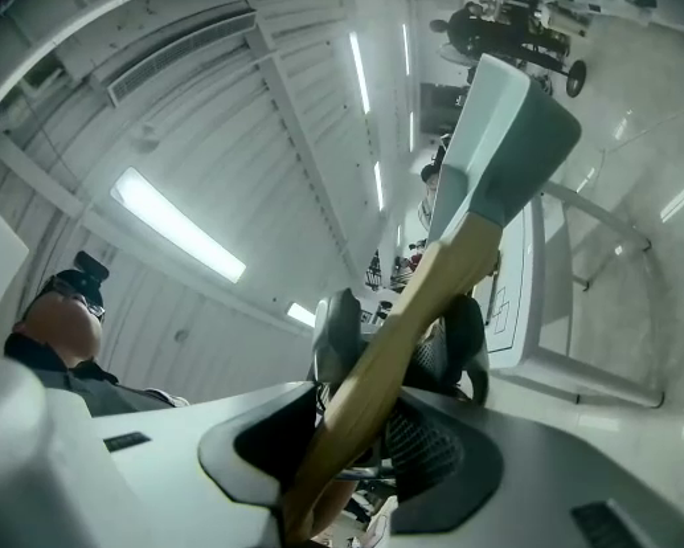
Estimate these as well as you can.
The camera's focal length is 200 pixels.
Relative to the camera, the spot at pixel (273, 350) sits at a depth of 3.28 m.
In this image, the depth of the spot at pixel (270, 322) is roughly 2.87 m.
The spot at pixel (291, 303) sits 2.71 m from the camera.
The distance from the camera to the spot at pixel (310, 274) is 3.57 m.
